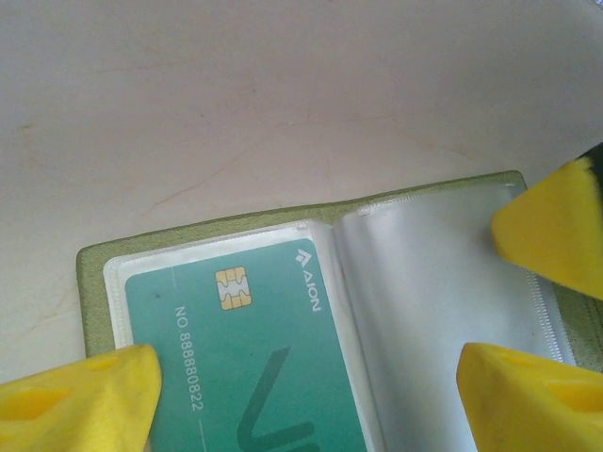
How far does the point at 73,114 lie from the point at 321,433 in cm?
12.4

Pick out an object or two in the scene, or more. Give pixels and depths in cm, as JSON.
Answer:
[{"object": "olive-green card holder", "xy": [236, 224], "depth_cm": 12.0}, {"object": "teal credit card", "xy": [254, 358], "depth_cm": 10.9}]

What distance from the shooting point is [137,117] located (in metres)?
0.12

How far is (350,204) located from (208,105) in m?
0.06

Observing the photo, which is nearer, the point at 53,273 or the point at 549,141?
the point at 53,273

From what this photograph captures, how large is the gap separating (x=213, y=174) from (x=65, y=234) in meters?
0.05

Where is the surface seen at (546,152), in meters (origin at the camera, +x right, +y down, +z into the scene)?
(0.102, -0.031, 0.153)

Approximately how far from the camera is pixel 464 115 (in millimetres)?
148

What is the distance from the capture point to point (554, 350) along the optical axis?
134 millimetres

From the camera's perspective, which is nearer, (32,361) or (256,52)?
(32,361)

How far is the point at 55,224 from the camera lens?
0.357ft

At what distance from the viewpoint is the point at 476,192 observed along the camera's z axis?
141 mm

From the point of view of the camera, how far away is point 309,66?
13.8 centimetres

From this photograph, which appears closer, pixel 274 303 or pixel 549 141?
pixel 274 303

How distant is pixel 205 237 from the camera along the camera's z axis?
11.7cm

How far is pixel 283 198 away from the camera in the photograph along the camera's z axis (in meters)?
0.12

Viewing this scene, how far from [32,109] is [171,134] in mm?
42

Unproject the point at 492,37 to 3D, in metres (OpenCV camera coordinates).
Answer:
(0.083, -0.082, 0.160)
